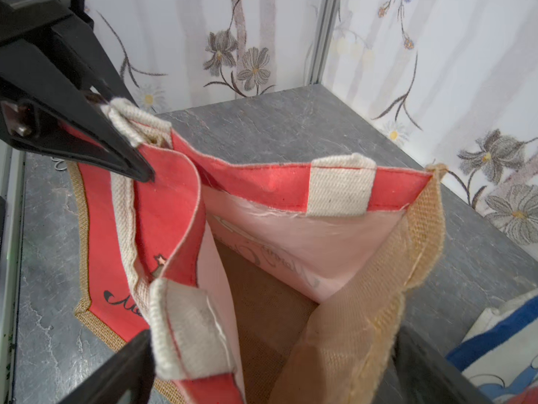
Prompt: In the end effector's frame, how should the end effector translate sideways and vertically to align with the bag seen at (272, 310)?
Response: Left by 0.001 m, then down by 0.168 m.

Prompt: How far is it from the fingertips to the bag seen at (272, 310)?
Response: 0.237 m.

